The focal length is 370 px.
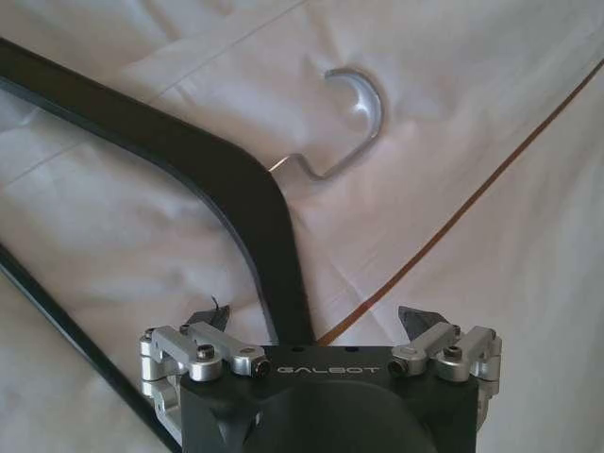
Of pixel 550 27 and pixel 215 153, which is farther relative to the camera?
pixel 550 27

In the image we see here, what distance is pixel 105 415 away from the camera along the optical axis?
183 mm

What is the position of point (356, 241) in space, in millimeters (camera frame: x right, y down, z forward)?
(38, 8, 237)

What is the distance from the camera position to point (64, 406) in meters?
0.176

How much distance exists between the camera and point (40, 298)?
0.181 metres

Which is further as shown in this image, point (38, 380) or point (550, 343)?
point (550, 343)

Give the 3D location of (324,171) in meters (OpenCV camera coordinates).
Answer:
(0.017, -0.036, 0.235)

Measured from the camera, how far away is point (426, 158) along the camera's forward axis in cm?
25.6

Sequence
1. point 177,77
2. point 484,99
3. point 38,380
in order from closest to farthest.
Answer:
point 38,380, point 177,77, point 484,99

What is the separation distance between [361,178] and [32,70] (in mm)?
193

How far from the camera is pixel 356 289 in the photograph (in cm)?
23.4

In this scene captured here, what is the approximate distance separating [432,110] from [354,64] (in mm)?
65

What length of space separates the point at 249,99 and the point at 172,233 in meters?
0.093

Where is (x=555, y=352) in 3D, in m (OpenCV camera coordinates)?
(0.213, 0.102, 0.300)

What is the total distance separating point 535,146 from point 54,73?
1.087ft

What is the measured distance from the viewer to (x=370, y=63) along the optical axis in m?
0.247

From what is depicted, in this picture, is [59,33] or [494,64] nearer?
[59,33]

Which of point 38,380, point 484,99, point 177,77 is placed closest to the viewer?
point 38,380

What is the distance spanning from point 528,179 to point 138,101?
0.928 feet

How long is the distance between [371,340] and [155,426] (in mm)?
133

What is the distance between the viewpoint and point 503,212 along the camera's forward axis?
278 mm

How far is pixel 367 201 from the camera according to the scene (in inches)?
9.50

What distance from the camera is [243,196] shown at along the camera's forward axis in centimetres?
21.4
